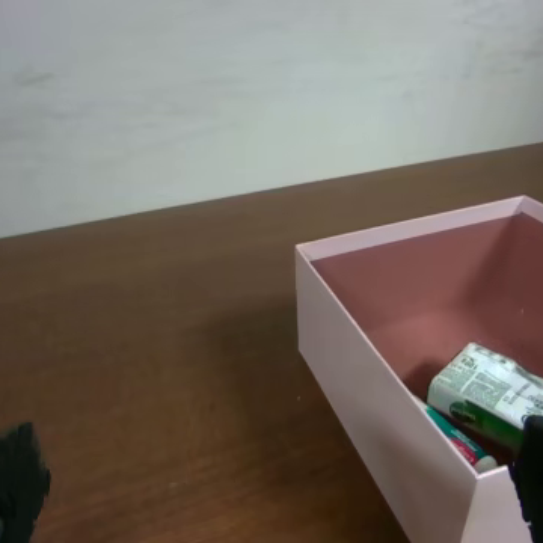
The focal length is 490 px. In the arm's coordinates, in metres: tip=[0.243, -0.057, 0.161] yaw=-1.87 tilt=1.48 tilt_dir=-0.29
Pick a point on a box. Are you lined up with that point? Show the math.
Box: at (495, 273)
Where the gripper would land if lowered vertically: below the picture
Error right in the picture ≈ 0.166 m
Error up in the picture ≈ 0.282 m
Picture right, in the arm's axes = (cos(yaw), sin(yaw)) = (cos(-1.87), sin(-1.87)) = (-0.295, -0.956)
Picture up, in the arm's axes = (-sin(yaw), cos(yaw)) = (0.956, -0.295)
Move = error right * picture right + error up * picture up = 0.166 * (-0.295, -0.956) + 0.282 * (0.956, -0.295) = (0.221, -0.242) m
Goal = tip + move = (0.243, -0.057) + (0.221, -0.242) = (0.464, -0.299) m
Length of the move = sqrt(0.221^2 + (-0.242)^2) = 0.328 m
Lined up (within 0.02 m)? 0.328 >= 0.02, so no
